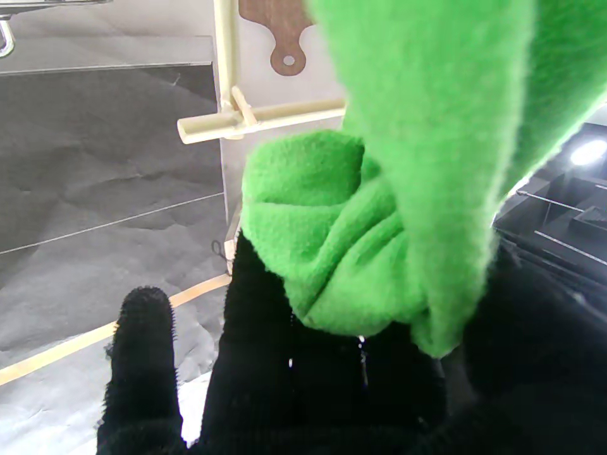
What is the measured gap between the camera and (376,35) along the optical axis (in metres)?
0.056

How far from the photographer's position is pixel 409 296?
3.11 inches

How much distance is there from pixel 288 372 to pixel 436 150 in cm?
7.0

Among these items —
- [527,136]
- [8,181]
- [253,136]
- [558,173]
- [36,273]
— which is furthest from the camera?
[558,173]

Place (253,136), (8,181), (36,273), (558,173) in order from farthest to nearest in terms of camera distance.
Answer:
(558,173) → (253,136) → (36,273) → (8,181)

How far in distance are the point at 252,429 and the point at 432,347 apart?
4.8 cm

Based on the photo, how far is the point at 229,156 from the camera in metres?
0.508

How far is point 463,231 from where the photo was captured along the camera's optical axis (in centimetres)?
6.7

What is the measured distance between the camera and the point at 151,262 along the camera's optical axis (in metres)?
0.486

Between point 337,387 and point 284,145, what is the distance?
0.066m

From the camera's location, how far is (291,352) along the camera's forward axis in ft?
0.328

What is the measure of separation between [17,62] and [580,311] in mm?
471

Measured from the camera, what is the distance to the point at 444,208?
0.066m

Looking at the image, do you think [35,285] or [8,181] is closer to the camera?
[8,181]

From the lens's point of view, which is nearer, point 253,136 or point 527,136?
point 527,136

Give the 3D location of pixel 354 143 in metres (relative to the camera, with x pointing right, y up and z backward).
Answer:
(0.013, 0.021, -0.084)

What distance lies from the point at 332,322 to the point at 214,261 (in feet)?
1.589

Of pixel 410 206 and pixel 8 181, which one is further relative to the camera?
pixel 8 181

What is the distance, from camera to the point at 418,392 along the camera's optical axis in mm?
89

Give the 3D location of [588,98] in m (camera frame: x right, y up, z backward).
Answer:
(0.048, 0.021, -0.055)

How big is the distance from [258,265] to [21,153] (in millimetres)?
394

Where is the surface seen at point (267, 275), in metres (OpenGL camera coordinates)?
(-0.011, -0.014, -0.104)

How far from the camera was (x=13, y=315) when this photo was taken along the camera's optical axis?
1.331 feet
